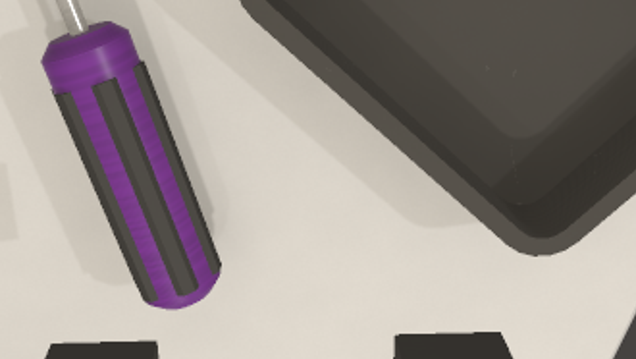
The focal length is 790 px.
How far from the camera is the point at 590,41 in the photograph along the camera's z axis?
183 mm

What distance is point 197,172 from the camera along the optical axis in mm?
197

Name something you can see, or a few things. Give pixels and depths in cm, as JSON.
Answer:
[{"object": "screwdriver", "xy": [122, 134], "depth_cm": 17.0}, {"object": "tray", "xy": [532, 18], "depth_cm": 18.1}]

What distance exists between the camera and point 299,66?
0.187 metres

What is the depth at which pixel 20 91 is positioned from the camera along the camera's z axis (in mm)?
188

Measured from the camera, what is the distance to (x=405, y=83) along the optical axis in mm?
186

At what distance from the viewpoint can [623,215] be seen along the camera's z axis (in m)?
0.203

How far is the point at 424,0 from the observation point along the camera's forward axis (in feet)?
0.588
